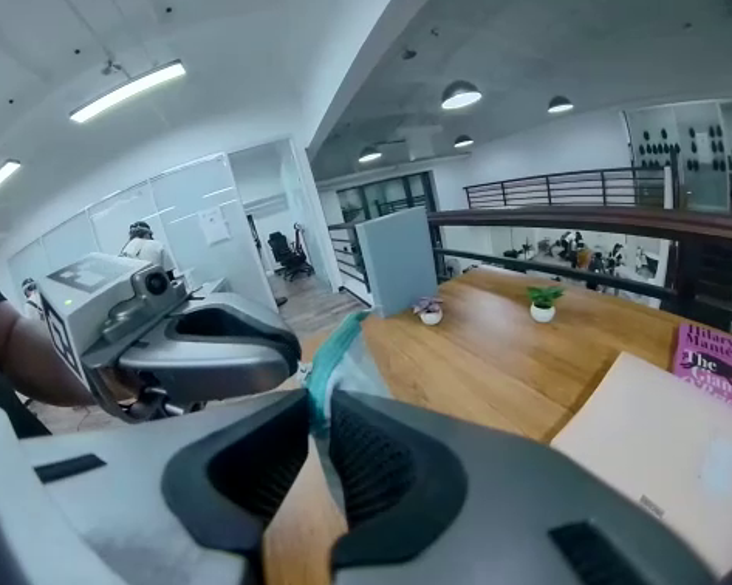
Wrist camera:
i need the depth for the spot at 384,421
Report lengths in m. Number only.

0.08

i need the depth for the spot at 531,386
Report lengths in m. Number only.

0.41

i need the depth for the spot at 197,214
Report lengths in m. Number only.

2.43

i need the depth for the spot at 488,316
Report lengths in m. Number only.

0.66

